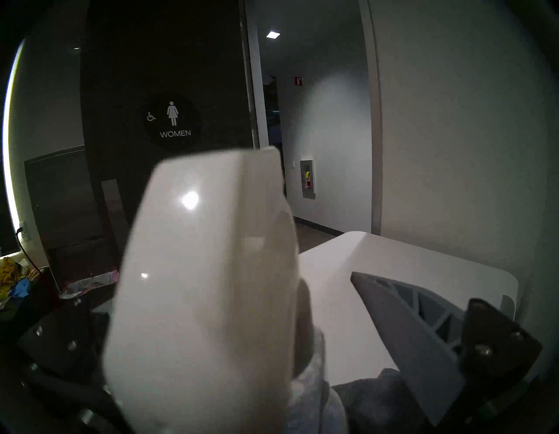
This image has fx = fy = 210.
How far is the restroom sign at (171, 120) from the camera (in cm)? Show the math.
Actual size ≈ 31.8 cm
Edges: (143, 105), (199, 136)
Apparent size = √((199 - 143)² + (136 - 105)²) = 64 px
Depth = focal length × actual size / apparent size = 210 × 31.8 / 64 = 104.3 cm
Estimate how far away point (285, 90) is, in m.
3.323
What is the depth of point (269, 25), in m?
2.066
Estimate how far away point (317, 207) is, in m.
3.381
